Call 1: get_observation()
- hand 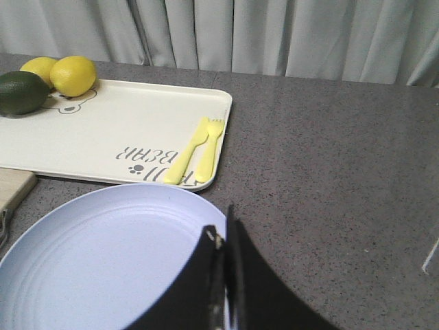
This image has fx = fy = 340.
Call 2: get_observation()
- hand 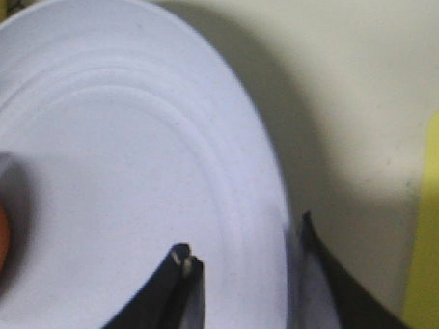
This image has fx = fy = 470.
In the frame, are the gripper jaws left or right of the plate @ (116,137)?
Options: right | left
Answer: right
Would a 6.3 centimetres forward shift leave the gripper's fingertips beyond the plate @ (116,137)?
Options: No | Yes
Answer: No
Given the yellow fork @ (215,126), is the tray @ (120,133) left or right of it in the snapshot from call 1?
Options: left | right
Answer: left
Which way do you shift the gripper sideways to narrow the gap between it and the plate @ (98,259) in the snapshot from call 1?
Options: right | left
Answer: left
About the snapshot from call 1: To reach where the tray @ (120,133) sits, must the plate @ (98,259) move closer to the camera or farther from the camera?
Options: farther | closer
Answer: farther
